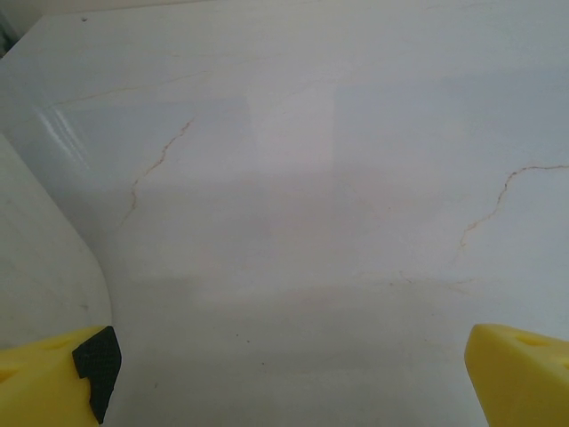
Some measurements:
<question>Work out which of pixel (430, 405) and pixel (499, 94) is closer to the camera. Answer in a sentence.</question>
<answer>Pixel (430, 405) sits closer.</answer>
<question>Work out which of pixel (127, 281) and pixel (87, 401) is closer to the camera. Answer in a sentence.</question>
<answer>Pixel (87, 401) sits closer.</answer>
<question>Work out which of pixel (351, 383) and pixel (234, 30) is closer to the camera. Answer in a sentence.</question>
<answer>Pixel (351, 383) sits closer.</answer>
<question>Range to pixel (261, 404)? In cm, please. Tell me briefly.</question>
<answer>Roughly 13.4 centimeters from the viewpoint.</answer>
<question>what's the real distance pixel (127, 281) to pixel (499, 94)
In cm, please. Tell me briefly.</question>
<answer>Around 26.5 centimeters, point to point.</answer>
